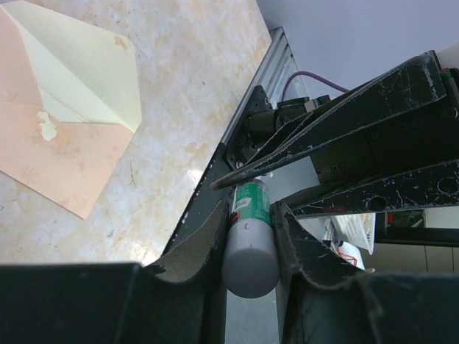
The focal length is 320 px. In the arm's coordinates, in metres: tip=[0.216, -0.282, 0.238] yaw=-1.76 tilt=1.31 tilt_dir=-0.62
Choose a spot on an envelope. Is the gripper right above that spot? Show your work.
Envelope: pixel (38, 110)
Going straight down, the gripper lands at: (253, 208)
Error right in the image: about -0.007 m
Error up in the image: about 0.093 m
Image right, in the arm's axes = (cos(yaw), sin(yaw)) = (cos(-1.76), sin(-1.76)) = (-0.188, -0.982)
Image up, in the arm's axes = (-sin(yaw), cos(yaw)) = (0.982, -0.188)
Move = error right * image right + error up * image up = -0.007 * (-0.188, -0.982) + 0.093 * (0.982, -0.188) = (0.093, -0.011) m
New position = tip + move = (0.216, -0.282) + (0.093, -0.011) = (0.309, -0.293) m
Length of the move = sqrt(0.093^2 + (-0.011)^2) = 0.094 m
Lined up (within 0.02 m)? 0.094 >= 0.02, so no
